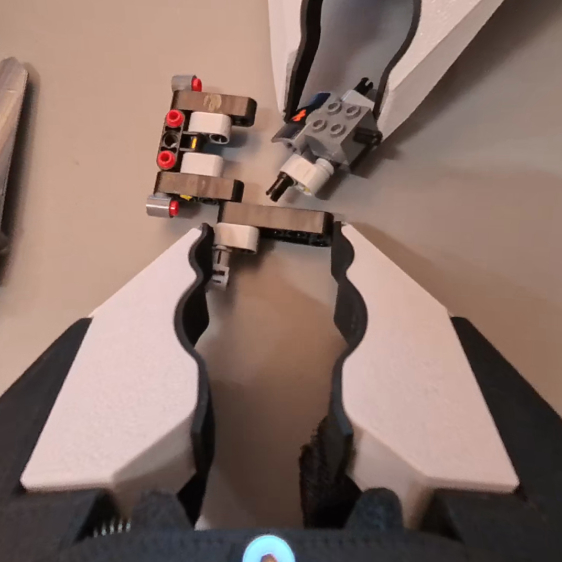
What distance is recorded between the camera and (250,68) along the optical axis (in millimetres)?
169

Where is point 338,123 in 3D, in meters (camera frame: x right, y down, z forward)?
(0.018, -0.050, 0.134)

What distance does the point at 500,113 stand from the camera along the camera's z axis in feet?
0.53

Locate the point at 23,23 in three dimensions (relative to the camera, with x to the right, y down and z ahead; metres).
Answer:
(-0.111, -0.111, 0.178)

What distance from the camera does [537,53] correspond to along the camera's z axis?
0.543ft

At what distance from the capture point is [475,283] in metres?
0.15

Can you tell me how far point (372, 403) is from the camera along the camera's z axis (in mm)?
74

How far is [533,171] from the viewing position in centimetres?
15.6

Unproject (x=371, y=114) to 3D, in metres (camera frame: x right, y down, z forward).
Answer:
(0.029, -0.053, 0.133)

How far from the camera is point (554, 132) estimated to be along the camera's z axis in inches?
6.25

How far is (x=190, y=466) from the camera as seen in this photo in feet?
0.24

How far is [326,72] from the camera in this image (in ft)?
0.55
